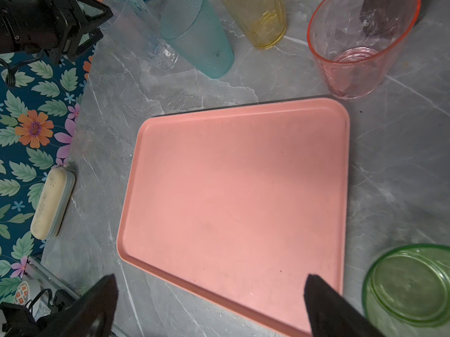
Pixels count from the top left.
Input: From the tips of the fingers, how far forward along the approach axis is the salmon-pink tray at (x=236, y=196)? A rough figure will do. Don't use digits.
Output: Twenty centimetres.
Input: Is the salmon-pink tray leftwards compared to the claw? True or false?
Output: False.
